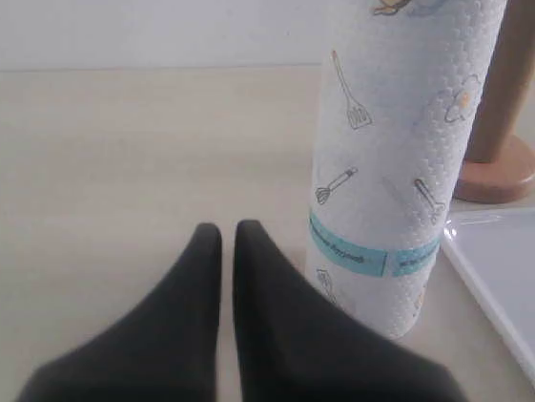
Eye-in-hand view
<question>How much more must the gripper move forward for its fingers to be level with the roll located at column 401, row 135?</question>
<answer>Close to 10.9cm.</answer>
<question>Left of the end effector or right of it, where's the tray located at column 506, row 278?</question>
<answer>right</answer>
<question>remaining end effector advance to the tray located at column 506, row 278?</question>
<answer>19.0cm.</answer>
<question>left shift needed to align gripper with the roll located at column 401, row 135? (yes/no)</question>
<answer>No.</answer>
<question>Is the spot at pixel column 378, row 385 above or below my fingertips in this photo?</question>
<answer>In the photo, the spot at pixel column 378, row 385 is below the fingertips.</answer>
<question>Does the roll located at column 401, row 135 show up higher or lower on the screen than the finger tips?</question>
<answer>In the camera image, the roll located at column 401, row 135 appears higher than the finger tips.</answer>
